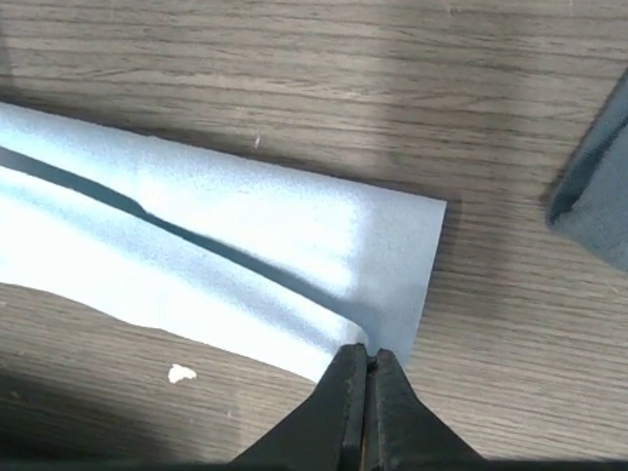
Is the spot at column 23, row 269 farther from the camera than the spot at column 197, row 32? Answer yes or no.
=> yes
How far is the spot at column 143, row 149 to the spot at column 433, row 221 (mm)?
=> roughly 75 mm
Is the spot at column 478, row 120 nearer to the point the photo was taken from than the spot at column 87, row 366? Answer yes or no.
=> yes
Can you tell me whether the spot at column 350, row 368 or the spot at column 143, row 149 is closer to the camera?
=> the spot at column 350, row 368
